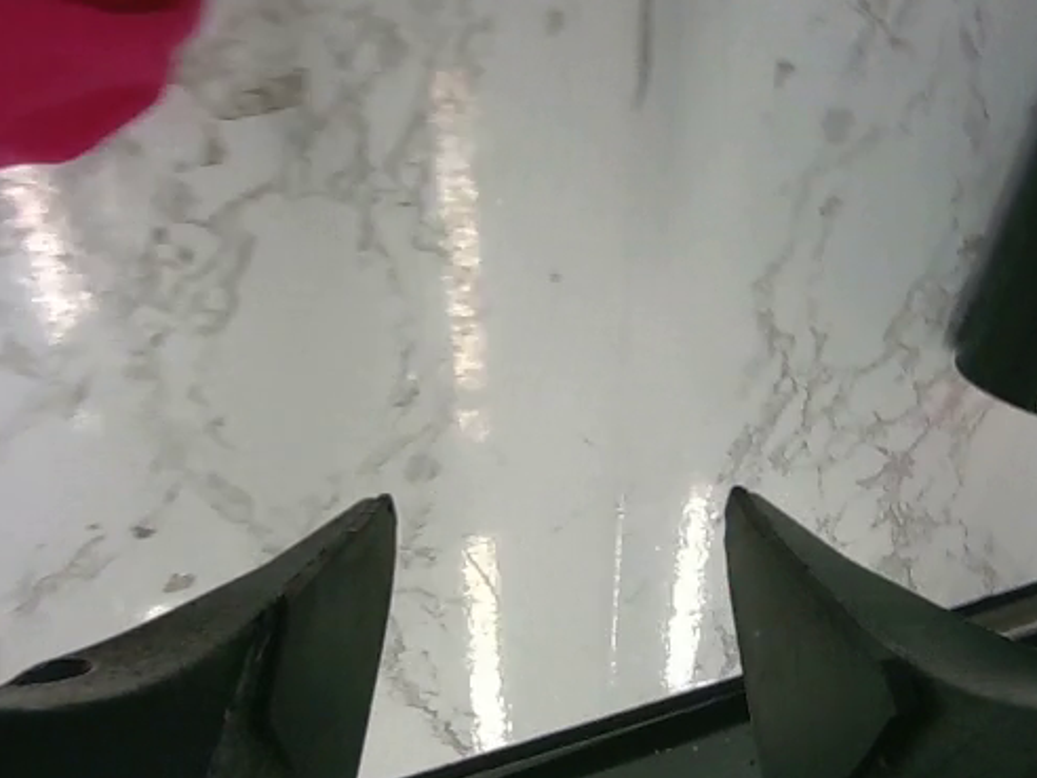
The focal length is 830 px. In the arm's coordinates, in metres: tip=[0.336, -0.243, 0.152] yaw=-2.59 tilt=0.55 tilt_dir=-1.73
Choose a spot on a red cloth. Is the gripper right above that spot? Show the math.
Red cloth: pixel (36, 20)
Going straight down, the gripper lands at: (399, 284)
Error right in the picture ~ -0.074 m
Error up in the picture ~ 0.081 m
Picture right, in the arm's axes = (cos(yaw), sin(yaw)) = (cos(-2.59), sin(-2.59)) = (-0.852, -0.524)
Picture up, in the arm's axes = (-sin(yaw), cos(yaw)) = (0.524, -0.852)
Move = error right * picture right + error up * picture up = -0.074 * (-0.852, -0.524) + 0.081 * (0.524, -0.852) = (0.105, -0.030) m
Target = tip + move = (0.336, -0.243) + (0.105, -0.030) = (0.441, -0.273) m
Length of the move = sqrt(0.105**2 + (-0.030)**2) = 0.109 m
Lined up (within 0.02 m)? 0.109 >= 0.02, so no
